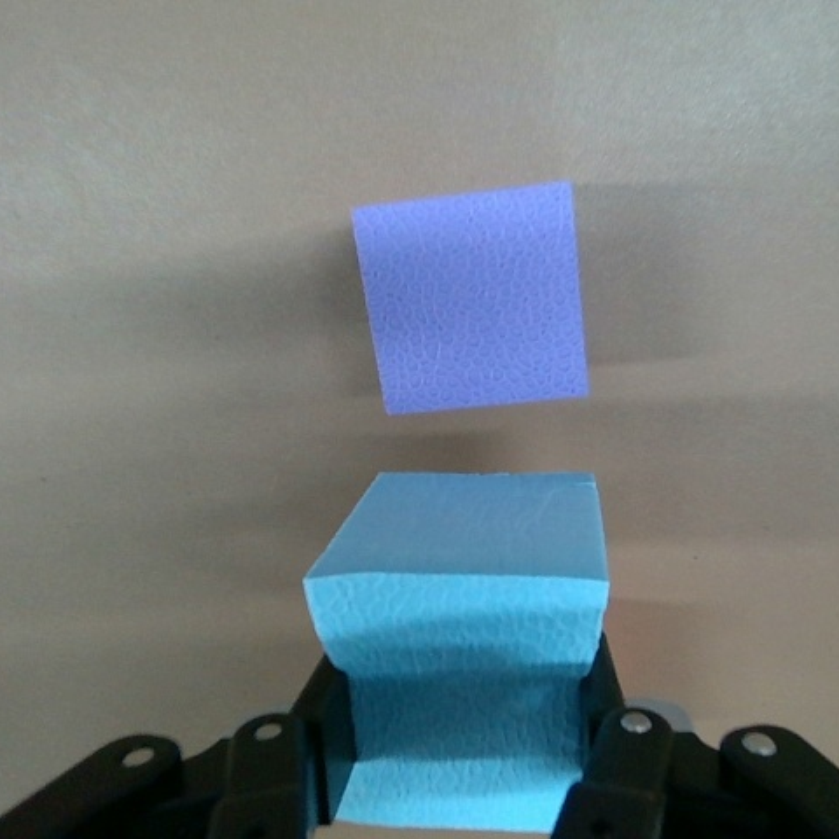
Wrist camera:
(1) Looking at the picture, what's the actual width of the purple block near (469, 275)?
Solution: roughly 5.8 centimeters
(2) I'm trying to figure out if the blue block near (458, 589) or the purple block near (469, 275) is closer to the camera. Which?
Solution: It looks like the blue block is nearer.
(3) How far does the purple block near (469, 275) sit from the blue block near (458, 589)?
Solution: Around 9.0 centimeters, point to point.
